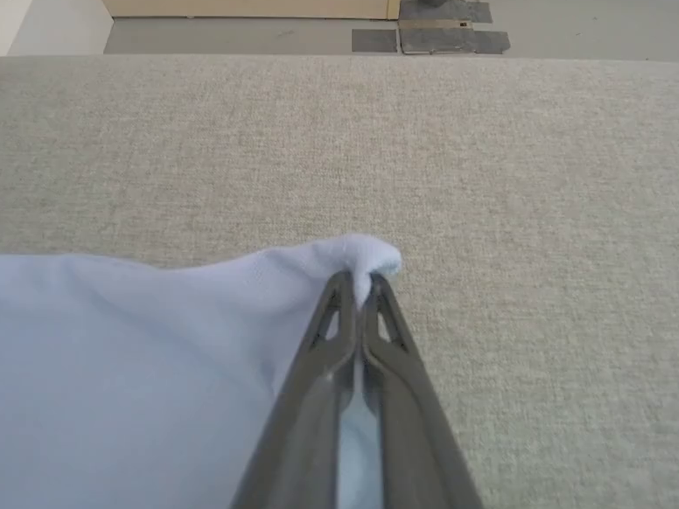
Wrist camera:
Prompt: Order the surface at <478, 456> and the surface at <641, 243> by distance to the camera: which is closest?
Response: The surface at <478, 456>.

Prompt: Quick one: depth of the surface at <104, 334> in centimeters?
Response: 13.9 cm.

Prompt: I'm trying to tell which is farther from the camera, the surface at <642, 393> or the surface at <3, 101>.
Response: The surface at <3, 101>.

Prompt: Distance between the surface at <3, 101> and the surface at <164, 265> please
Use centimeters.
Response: 12.2 cm.

